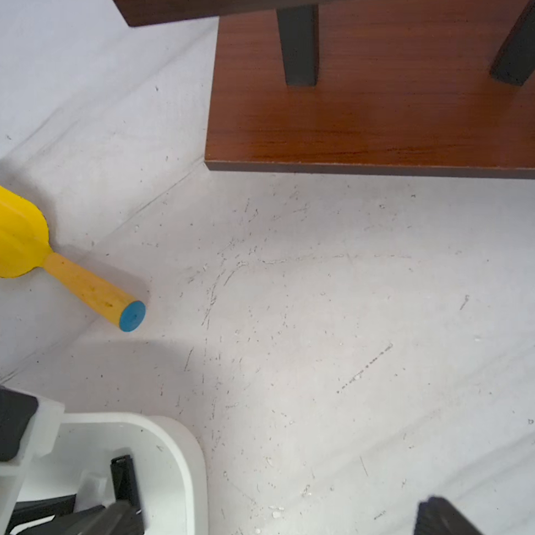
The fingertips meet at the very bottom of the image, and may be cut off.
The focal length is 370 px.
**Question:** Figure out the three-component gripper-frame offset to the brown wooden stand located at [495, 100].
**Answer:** right 6.5 in; up 3.8 in; forward 10.0 in

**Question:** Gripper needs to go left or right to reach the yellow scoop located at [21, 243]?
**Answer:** left

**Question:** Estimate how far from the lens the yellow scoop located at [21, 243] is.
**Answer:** 13.0 in

